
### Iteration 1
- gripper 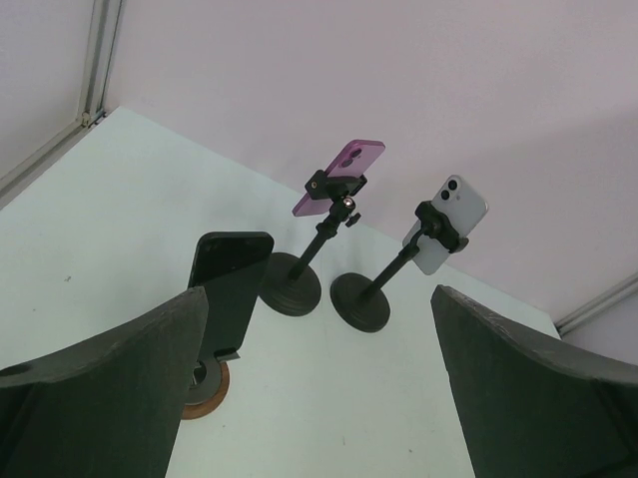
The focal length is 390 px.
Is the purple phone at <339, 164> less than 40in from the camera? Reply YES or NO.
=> YES.
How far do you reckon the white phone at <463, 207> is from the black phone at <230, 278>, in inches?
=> Approx. 13.0in.

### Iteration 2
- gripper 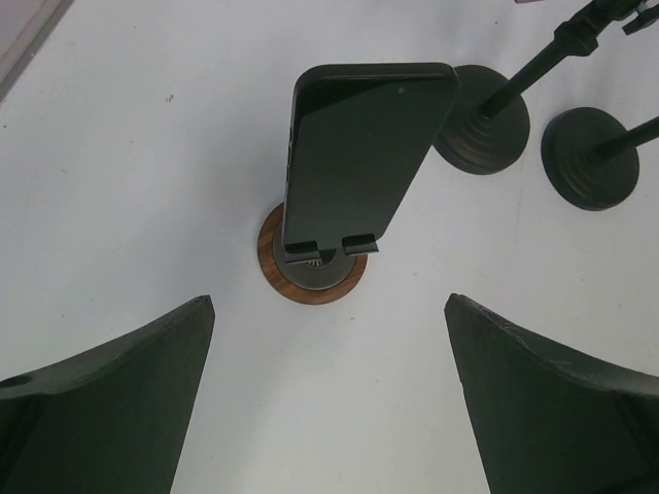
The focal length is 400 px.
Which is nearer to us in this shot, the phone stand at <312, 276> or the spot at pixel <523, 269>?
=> The phone stand at <312, 276>.
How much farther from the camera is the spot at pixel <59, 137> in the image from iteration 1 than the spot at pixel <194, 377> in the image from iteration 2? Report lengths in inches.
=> 19.1in.
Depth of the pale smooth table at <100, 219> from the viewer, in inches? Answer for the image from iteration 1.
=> Approx. 20.5in.
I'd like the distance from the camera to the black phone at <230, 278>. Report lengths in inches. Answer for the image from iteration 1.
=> Approx. 14.0in.
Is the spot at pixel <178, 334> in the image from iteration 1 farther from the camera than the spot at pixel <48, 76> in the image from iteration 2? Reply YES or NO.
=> NO.
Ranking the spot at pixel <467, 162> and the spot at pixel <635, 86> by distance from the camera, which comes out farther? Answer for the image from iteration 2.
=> The spot at pixel <635, 86>.
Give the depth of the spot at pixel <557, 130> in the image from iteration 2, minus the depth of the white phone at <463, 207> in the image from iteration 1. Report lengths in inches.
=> -4.1in.
